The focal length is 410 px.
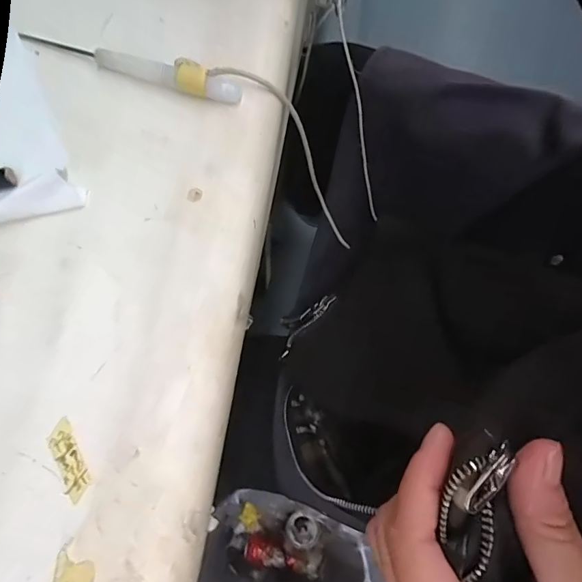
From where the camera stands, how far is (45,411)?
0.189m

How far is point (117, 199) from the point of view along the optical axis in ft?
0.709

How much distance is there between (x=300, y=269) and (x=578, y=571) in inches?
20.09

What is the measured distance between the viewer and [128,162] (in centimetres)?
22.3

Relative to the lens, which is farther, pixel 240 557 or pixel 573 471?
pixel 240 557

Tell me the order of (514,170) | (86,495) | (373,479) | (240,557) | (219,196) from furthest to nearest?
(240,557) → (514,170) → (373,479) → (219,196) → (86,495)

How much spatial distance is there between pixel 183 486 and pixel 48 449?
0.062 m

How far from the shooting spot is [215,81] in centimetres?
22.4

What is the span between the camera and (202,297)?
0.661 ft

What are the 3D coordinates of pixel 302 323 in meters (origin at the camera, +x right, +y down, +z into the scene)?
(0.010, 0.027, 0.339)

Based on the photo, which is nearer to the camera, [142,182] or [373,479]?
[142,182]

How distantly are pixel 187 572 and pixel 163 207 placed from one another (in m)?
0.172

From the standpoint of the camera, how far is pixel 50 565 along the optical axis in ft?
0.575

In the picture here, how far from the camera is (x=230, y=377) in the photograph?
0.201 meters

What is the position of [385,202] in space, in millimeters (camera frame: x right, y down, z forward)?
(94, -87, 405)

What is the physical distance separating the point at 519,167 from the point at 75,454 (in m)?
0.392

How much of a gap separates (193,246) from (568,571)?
0.643 ft

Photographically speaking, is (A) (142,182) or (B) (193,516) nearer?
(B) (193,516)

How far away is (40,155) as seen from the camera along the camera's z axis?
216mm

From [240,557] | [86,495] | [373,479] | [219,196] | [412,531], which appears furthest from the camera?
[240,557]

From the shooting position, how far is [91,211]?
212 mm

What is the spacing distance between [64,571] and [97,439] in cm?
5.4

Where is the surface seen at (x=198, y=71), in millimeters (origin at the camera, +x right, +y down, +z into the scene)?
(-50, -118, 224)
